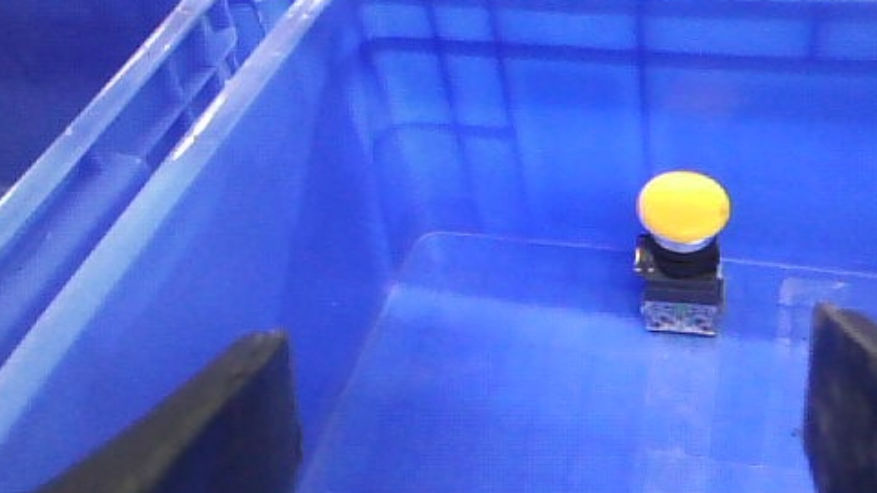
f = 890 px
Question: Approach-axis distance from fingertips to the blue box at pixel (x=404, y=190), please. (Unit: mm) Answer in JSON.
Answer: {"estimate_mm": 306}

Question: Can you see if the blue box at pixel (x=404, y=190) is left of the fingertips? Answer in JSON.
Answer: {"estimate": true}

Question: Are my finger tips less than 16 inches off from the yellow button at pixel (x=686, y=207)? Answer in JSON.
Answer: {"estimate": true}

